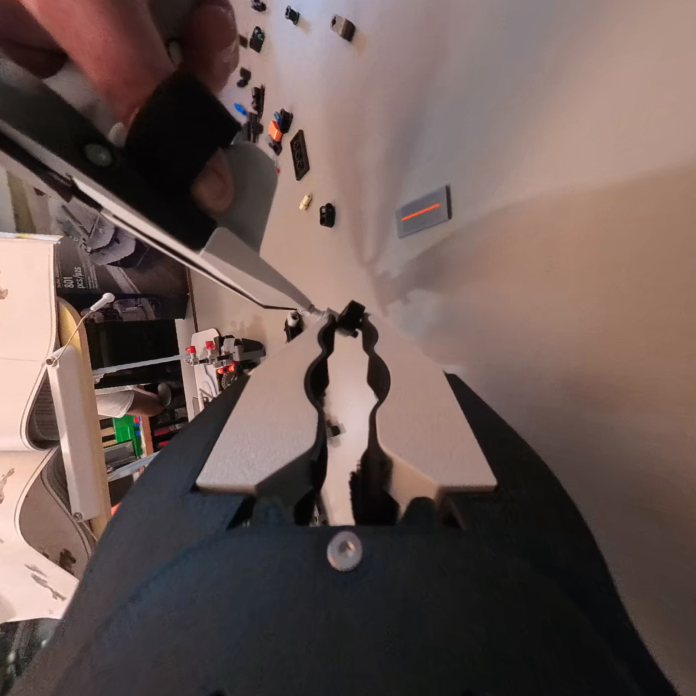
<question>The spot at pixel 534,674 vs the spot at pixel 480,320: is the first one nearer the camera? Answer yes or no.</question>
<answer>Yes</answer>
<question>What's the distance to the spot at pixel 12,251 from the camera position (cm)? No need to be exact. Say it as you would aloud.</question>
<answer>Thirty-two centimetres</answer>
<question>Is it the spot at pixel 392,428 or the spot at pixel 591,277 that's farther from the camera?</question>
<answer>The spot at pixel 591,277</answer>
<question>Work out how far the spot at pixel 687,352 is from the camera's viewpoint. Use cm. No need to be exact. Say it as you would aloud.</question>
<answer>Nine centimetres</answer>
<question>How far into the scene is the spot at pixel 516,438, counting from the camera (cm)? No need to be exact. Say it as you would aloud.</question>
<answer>Seven centimetres</answer>
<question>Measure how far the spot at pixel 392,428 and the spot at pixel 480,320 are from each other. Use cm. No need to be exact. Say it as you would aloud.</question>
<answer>Nine centimetres</answer>
